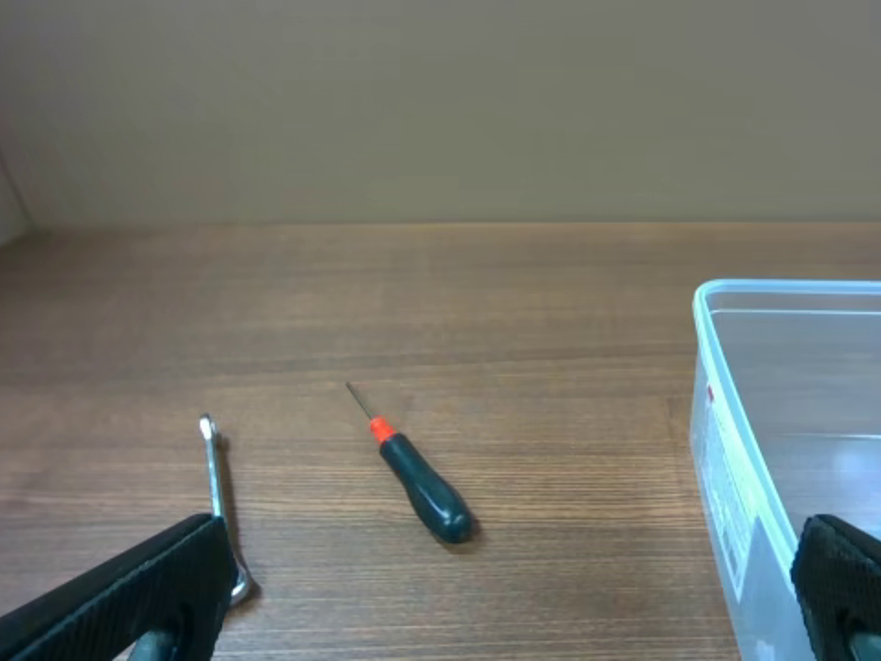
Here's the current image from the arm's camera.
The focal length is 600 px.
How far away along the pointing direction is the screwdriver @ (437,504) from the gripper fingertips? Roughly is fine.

roughly 16cm

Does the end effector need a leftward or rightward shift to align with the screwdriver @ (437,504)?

left

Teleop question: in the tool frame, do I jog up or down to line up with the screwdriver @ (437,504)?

down

